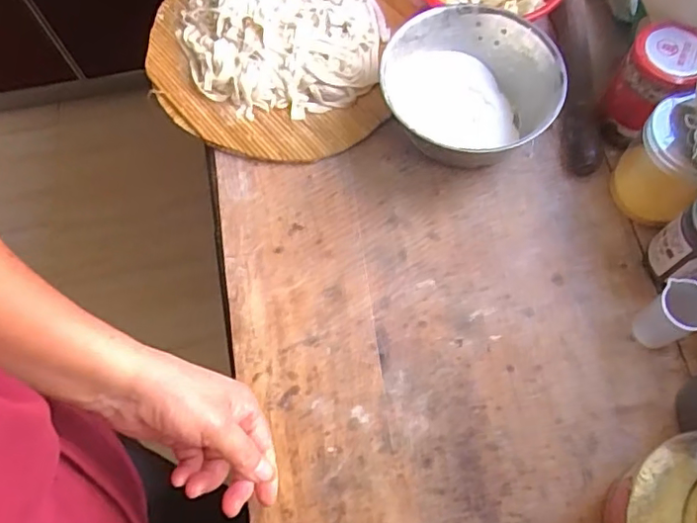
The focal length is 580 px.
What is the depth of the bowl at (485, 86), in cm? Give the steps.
Endpoints: (380, 85), (567, 85)
Physical size ≈ 18.6 cm
Size in the image = 567 - 380 = 187 px
Distance from the camera = focal length · physical size / size in the image = 580 · 18.6 / 187 = 57.7 cm
